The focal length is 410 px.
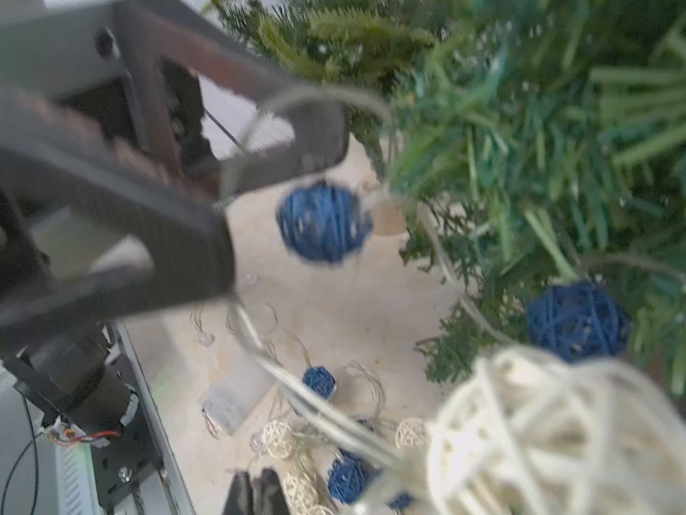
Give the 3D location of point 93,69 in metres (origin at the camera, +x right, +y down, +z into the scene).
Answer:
(-0.073, -0.051, 0.107)

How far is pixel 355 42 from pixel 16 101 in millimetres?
323

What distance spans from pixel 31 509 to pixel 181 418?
184mm

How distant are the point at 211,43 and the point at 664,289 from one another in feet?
0.462

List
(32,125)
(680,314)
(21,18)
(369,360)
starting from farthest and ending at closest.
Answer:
(369,360), (680,314), (21,18), (32,125)

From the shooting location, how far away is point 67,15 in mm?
94

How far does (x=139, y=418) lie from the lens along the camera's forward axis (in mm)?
412

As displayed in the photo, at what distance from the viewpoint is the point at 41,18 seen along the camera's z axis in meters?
0.087

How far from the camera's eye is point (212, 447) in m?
0.371

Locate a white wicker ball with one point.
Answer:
(568, 477)

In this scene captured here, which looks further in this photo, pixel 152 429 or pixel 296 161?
pixel 152 429

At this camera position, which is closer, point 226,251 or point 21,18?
point 226,251

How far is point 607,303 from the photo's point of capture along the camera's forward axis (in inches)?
5.68

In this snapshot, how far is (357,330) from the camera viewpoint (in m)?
0.412

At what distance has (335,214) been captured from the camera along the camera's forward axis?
0.350 ft

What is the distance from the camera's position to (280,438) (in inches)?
13.62

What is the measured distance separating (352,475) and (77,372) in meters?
0.274

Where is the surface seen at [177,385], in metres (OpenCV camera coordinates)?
(-0.186, 0.134, 0.436)
